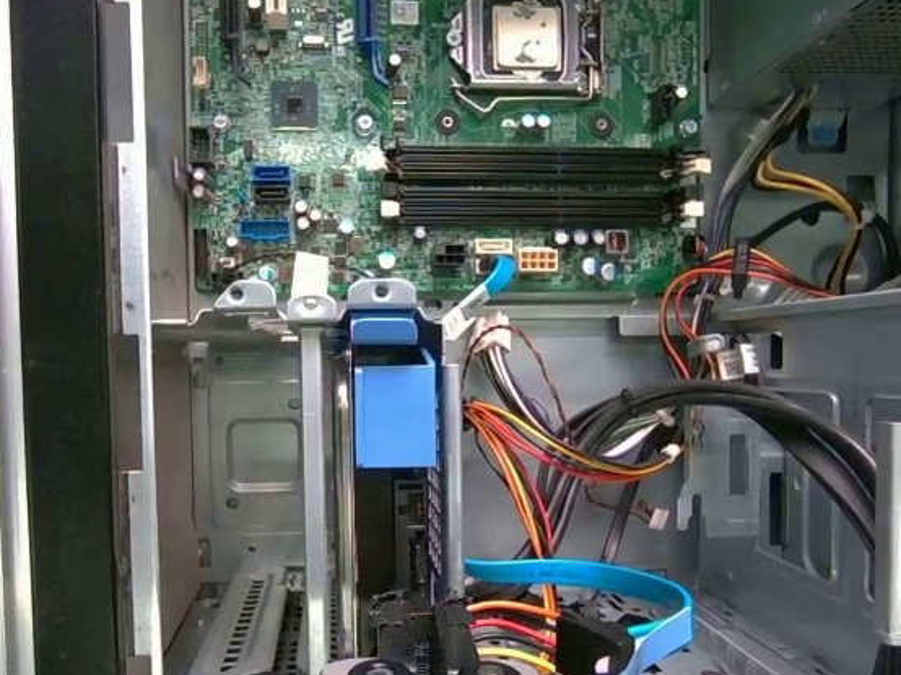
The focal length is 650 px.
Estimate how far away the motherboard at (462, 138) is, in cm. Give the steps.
Real size ≈ 24.8 cm
Opposite edges: (189, 138), (698, 138)
Apparent size = 698 - 189 = 509 px
Distance = focal length × real size / apparent size = 650 × 24.8 / 509 = 31.7 cm
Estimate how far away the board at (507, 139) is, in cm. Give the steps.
Real size ≈ 24.6 cm
Opposite edges: (191, 139), (696, 139)
Apparent size = 696 - 191 = 505 px
Distance = focal length × real size / apparent size = 650 × 24.6 / 505 = 31.7 cm
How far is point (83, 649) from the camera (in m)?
0.15
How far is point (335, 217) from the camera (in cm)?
30.6
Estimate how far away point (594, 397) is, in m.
0.33
